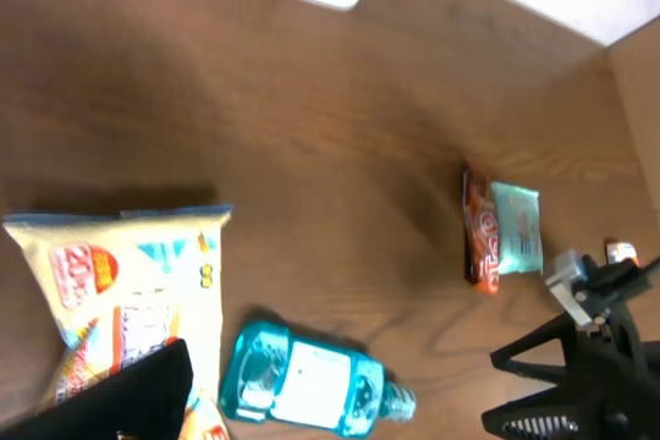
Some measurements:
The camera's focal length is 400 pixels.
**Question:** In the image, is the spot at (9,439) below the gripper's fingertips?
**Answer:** Yes

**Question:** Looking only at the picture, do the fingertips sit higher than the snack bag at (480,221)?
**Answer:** No

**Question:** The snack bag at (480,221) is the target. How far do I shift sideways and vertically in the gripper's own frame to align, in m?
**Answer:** Right: 0.130 m; down: 0.154 m

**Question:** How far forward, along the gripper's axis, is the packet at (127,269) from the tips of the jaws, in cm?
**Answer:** Around 14.5 cm

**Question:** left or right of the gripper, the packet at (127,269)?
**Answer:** Left

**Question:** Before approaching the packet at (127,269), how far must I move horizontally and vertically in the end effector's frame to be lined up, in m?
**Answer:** Left: 0.164 m; down: 0.070 m

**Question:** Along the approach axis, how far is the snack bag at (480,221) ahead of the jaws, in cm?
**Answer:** Around 38.8 cm

